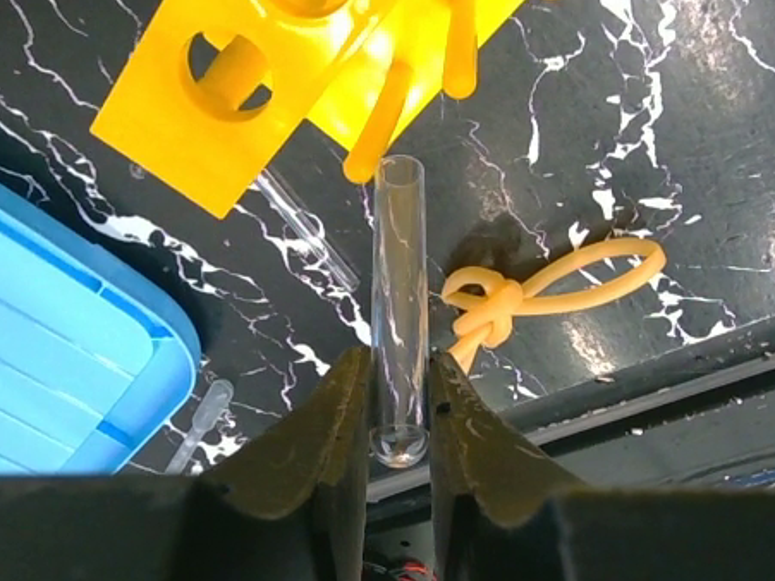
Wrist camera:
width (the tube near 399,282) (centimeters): 1.2
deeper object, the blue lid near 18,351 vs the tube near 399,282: blue lid
